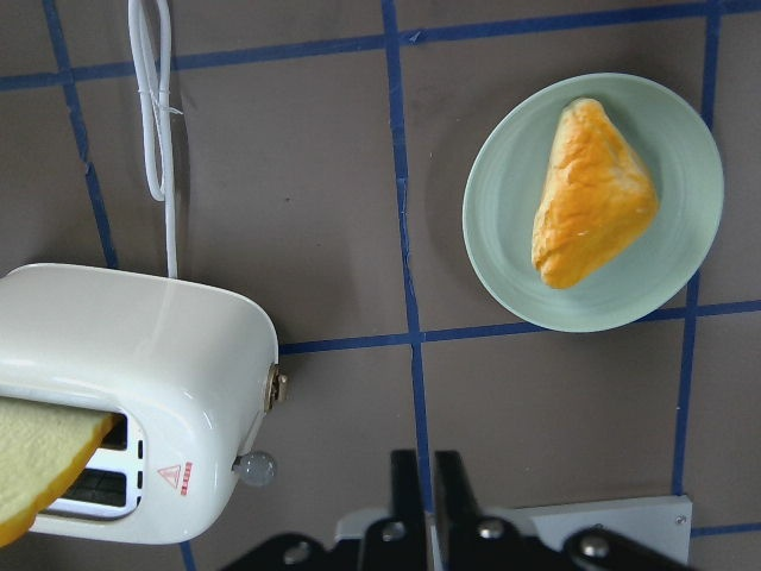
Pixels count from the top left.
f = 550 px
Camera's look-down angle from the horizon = 71 deg
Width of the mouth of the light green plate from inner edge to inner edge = 180 millimetres
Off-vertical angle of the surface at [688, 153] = 66 deg
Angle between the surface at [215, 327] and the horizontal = 85 deg
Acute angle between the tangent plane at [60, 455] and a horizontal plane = 83 deg
